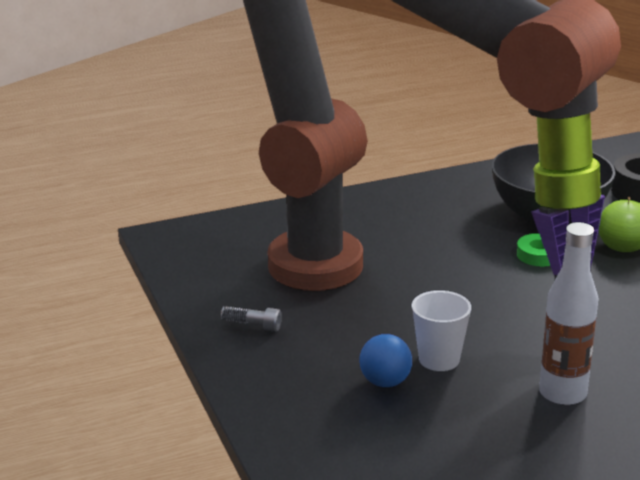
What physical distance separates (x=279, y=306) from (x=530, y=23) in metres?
0.556

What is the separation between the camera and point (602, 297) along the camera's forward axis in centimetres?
168.0

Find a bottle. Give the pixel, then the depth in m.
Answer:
(570, 323), 1.403 m

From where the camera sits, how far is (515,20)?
139.1 centimetres

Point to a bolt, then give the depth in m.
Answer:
[254, 317], 1.606 m

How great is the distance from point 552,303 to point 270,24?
0.530 m

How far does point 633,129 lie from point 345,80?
1207mm

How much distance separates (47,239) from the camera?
12.162ft

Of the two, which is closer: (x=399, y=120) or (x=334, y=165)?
(x=334, y=165)

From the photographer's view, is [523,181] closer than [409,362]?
No

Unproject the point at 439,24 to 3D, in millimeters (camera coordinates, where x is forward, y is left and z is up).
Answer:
(1450, -148, 266)

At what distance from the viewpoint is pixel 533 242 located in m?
1.796

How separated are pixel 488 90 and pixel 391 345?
345.4 centimetres

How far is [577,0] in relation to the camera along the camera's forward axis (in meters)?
1.422

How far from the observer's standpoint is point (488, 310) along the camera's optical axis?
1.654 meters

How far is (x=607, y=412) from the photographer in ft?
4.734

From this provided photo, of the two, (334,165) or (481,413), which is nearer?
(481,413)

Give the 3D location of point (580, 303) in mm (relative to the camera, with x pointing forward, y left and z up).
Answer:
(1392, -309, -75)

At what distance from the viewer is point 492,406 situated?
1457 millimetres
